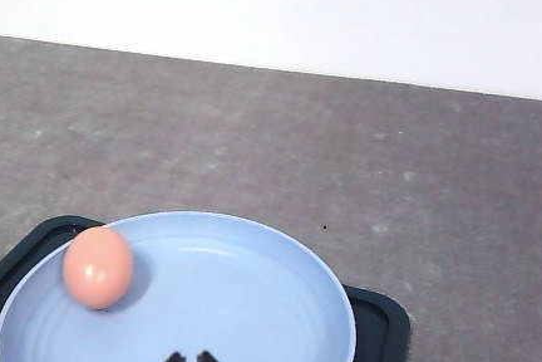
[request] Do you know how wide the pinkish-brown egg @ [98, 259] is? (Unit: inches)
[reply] About 1.6 inches.
